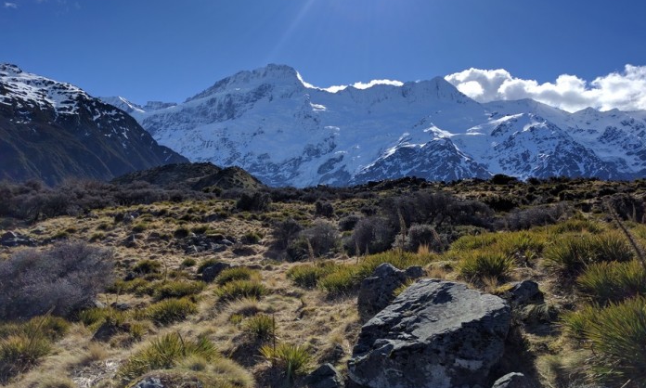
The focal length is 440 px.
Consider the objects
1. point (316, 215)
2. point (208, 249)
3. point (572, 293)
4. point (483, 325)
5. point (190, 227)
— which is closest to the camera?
point (483, 325)

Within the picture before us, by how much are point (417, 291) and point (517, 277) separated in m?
2.42

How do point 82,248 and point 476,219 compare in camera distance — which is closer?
point 82,248

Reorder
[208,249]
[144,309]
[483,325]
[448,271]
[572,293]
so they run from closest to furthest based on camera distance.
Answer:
[483,325]
[572,293]
[448,271]
[144,309]
[208,249]

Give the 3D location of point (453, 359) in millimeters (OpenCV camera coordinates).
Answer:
(1441, 1832, 4819)

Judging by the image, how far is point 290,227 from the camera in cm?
2287

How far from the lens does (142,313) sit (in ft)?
33.0

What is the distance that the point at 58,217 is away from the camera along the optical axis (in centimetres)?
3025

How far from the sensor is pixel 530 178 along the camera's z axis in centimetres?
5306

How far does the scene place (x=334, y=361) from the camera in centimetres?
630

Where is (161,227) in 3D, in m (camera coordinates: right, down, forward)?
(-9.43, 1.99, 25.51)

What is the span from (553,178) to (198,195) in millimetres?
41319

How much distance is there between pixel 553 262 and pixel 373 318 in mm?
3465

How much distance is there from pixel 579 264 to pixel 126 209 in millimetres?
31841

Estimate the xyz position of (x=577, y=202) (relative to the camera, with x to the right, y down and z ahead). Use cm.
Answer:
(1646, 58, 2821)

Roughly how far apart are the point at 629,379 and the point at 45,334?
9624 mm

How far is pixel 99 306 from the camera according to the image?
11.1 m

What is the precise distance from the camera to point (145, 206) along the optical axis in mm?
34249

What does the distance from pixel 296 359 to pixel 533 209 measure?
16.1 meters

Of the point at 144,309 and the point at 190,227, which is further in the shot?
the point at 190,227

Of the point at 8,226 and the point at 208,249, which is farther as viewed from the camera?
the point at 8,226

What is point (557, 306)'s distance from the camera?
6058 mm

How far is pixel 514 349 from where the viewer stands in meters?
5.28
